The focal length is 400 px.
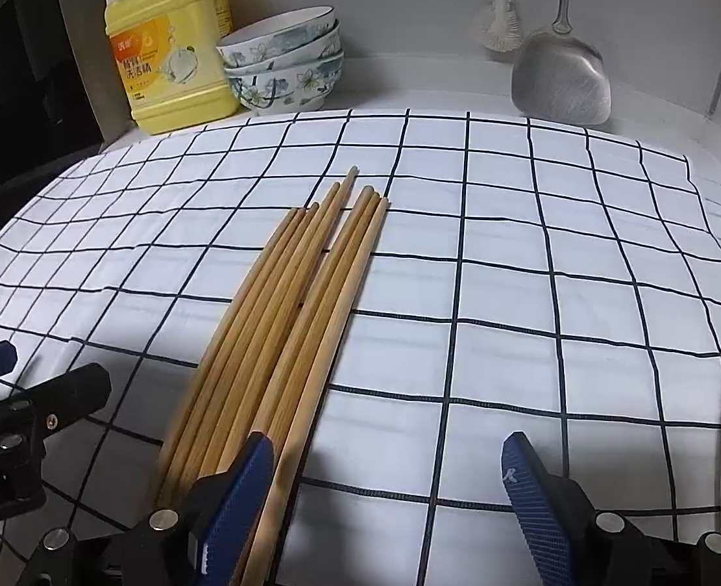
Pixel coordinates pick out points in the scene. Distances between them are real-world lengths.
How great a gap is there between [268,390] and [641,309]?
176 millimetres

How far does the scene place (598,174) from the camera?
9.48 inches

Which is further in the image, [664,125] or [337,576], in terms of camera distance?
[664,125]

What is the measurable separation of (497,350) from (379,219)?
0.101 m

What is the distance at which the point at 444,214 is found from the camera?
222mm

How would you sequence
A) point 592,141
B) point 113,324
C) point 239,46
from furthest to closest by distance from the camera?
point 239,46 > point 592,141 > point 113,324

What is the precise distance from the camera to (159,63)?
1.089ft

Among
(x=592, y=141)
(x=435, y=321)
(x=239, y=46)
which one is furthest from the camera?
(x=239, y=46)

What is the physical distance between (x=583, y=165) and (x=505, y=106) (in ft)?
0.484

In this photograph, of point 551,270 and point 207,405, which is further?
point 551,270

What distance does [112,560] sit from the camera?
2.27 inches

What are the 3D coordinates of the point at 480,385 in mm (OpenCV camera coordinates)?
(46, 35, 144)

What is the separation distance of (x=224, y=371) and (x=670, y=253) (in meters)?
0.252

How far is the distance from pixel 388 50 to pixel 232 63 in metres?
0.171

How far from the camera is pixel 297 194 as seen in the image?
9.90 inches

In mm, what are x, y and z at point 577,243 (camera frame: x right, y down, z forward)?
(119, -31, 197)

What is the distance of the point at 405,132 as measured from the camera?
28.4cm

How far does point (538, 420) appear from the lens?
0.431 feet

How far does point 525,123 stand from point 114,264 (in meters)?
0.310

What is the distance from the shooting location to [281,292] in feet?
0.604

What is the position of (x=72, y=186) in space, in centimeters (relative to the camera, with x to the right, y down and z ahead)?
(-31.1, -12.6, 33.8)

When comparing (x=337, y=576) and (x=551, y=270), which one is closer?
(x=337, y=576)

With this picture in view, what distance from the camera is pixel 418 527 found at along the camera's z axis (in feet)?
0.360
